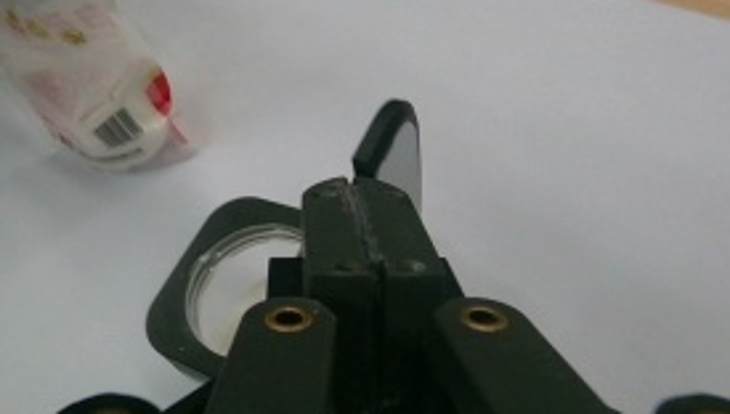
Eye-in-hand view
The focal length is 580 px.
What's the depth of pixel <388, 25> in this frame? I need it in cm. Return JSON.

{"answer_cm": 41.4}

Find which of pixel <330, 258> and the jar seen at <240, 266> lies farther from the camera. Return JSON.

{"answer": "jar seen at <240, 266>"}

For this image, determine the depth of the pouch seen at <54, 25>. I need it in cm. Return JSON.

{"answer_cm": 27.1}

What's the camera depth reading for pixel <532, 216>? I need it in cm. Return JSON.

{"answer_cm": 30.4}

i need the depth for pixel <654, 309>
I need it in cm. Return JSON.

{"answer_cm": 26.5}

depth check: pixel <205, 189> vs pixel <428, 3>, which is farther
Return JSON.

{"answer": "pixel <428, 3>"}

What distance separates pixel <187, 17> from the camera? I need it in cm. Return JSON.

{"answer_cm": 47.0}

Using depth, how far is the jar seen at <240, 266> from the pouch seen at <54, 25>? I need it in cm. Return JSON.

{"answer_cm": 15.9}

